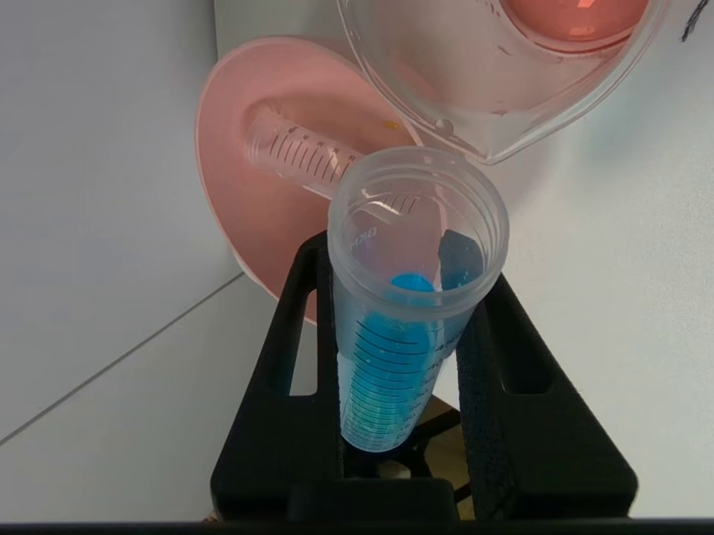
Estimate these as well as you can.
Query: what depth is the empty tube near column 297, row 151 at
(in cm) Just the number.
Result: 24.8
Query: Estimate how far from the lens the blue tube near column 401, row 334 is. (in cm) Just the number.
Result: 9.6
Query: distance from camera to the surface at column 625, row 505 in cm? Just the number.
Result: 6.5
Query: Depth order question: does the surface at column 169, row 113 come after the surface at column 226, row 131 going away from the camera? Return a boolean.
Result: true
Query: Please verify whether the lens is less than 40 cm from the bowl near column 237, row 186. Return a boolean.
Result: true
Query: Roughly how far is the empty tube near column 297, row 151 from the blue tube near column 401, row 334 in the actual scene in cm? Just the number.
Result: 17.3
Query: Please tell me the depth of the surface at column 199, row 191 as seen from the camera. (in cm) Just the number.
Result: 36.3
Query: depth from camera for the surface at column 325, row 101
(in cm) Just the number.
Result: 25.6
